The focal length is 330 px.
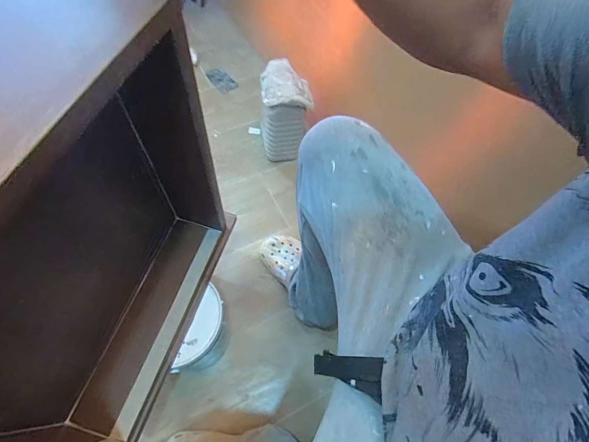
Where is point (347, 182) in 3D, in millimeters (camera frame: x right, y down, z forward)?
(69, -52, 433)

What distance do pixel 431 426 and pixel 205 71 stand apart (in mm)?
1200

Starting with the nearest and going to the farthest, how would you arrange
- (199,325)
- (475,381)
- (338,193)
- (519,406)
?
(519,406) → (475,381) → (338,193) → (199,325)

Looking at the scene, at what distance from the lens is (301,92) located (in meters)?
0.845

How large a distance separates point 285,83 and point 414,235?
1.852 ft

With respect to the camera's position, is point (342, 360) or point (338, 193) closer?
point (342, 360)

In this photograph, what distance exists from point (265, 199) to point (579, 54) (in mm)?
791

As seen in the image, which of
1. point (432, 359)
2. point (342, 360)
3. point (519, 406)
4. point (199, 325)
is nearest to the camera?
point (519, 406)

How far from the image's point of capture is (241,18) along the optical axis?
4.082 feet

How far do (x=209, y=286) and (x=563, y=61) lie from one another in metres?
0.563

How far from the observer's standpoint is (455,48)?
30.5 cm

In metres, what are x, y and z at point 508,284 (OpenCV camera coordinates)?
(0.173, 0.051, 0.266)

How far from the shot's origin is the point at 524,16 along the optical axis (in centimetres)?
24.9

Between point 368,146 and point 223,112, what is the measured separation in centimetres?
77.6

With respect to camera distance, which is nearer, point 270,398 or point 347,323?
point 347,323

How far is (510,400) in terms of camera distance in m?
0.246

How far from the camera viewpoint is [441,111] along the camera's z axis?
1045mm

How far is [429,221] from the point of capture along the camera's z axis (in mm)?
442

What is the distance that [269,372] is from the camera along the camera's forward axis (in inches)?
29.54

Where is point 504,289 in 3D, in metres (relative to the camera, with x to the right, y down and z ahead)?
(0.171, 0.056, 0.270)

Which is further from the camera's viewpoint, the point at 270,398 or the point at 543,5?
the point at 270,398

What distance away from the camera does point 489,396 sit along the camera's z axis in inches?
10.36

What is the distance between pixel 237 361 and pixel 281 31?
0.898 meters
